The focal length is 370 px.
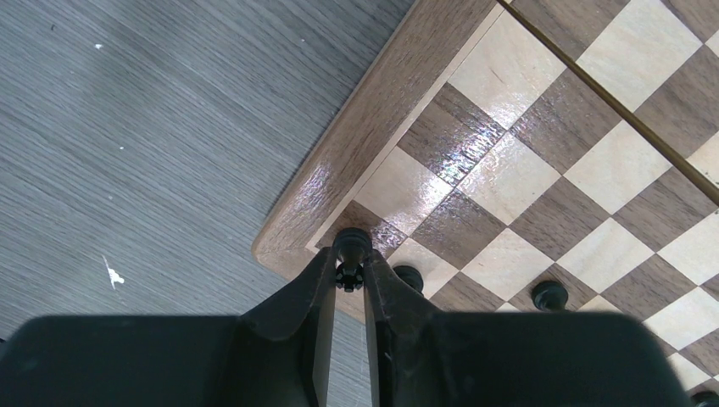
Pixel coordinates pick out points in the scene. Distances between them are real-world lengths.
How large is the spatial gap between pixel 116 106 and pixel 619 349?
0.200 meters

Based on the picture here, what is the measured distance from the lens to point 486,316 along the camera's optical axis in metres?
0.034

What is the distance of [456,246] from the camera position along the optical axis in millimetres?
164

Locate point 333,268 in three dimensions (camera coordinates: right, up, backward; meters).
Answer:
(-0.007, -0.020, -0.125)

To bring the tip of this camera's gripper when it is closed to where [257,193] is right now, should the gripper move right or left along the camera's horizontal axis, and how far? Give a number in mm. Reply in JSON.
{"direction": "left", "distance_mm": 46}

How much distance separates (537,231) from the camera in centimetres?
15.8

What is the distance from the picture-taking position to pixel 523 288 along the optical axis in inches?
6.79

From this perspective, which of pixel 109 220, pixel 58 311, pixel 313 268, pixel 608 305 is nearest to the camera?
pixel 313 268

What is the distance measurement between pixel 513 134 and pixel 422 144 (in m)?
0.034

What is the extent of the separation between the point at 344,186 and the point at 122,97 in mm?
111

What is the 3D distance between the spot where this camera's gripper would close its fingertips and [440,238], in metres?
0.043

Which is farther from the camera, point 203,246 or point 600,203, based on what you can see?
point 203,246

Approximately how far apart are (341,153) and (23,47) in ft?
0.483

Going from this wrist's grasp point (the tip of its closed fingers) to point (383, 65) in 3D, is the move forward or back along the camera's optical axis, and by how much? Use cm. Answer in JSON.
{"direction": "back", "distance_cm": 1.9}

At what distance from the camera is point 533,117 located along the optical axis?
0.136m

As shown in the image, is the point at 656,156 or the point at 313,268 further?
the point at 656,156

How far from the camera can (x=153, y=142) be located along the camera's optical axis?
0.175 metres

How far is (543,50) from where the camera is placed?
126 millimetres

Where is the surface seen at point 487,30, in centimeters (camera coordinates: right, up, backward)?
(4.5, 6.0, -12.4)

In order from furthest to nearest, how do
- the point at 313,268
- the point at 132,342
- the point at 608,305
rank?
the point at 608,305, the point at 313,268, the point at 132,342

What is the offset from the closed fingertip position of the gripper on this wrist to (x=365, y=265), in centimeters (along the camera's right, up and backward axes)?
(0.7, -0.2, 2.4)

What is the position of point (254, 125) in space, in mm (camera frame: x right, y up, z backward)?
(-46, 38, -170)

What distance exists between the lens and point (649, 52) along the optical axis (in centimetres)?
12.4

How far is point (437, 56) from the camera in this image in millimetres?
128

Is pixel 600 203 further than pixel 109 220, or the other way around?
pixel 109 220

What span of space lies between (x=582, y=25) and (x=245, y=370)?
144 mm

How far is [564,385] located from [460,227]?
133mm
